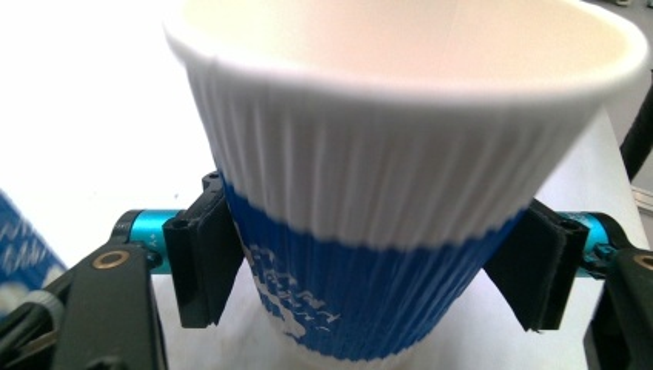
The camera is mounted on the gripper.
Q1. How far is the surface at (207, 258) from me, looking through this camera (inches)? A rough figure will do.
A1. ~3 inches.

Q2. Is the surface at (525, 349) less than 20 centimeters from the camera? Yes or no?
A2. Yes.

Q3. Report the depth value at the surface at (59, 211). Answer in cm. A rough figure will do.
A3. ~14 centimeters.

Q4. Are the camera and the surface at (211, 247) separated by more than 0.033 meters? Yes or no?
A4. Yes.

